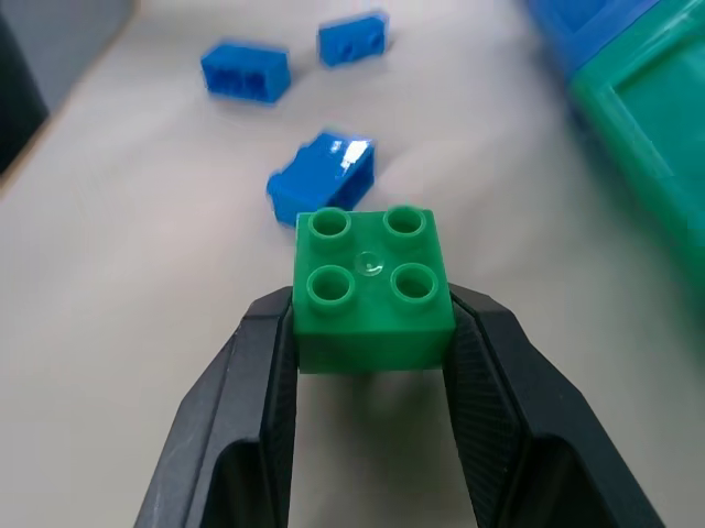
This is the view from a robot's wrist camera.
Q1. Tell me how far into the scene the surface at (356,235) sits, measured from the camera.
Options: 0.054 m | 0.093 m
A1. 0.093 m

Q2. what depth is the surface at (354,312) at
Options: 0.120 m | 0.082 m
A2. 0.082 m

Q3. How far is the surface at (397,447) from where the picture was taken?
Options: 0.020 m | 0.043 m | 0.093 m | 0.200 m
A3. 0.093 m

